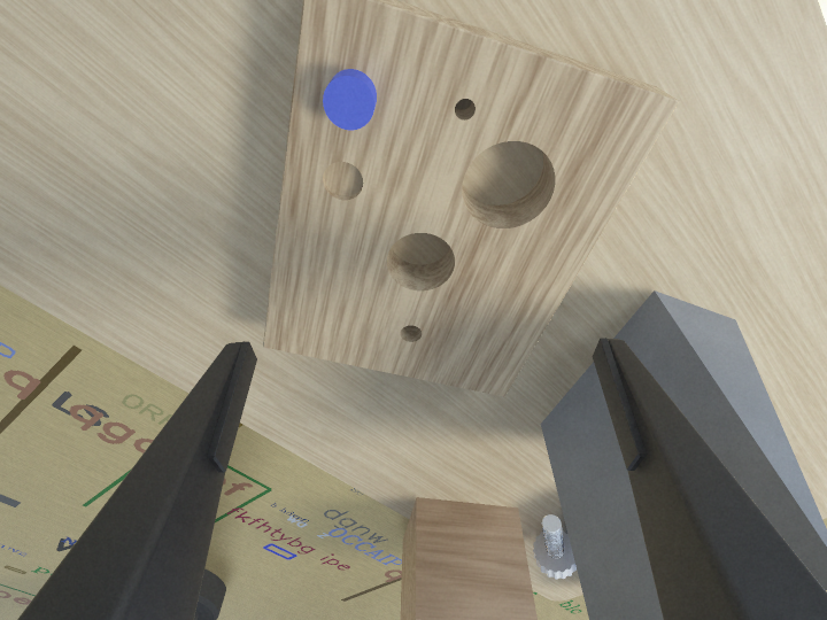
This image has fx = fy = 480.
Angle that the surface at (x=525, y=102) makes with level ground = 0°
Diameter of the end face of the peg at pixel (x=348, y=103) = 1.4 centimeters
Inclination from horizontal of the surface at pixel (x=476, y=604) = 90°
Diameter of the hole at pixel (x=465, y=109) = 0.6 centimeters
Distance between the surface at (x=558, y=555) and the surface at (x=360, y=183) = 27.4 centimeters
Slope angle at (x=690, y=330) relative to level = 90°
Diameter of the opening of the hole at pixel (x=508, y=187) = 3.0 centimeters
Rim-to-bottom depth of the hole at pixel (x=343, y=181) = 0.3 centimeters
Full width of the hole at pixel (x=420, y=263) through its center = 2.5 centimeters
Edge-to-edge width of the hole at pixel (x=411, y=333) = 0.9 centimeters
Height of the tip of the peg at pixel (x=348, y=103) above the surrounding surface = 0.9 centimeters
